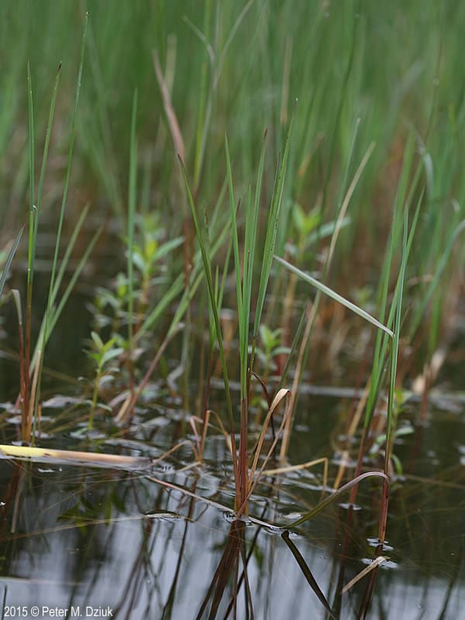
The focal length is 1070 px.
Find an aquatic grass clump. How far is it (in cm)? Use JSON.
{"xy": [244, 303], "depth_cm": 117.6}
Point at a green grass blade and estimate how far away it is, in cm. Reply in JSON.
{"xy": [68, 157], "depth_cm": 118.3}
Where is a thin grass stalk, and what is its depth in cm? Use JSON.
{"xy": [64, 195], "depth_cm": 119.3}
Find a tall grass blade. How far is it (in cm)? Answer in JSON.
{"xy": [335, 296], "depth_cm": 116.0}
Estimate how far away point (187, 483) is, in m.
1.285
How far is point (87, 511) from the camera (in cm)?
118.6
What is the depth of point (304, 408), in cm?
163.0
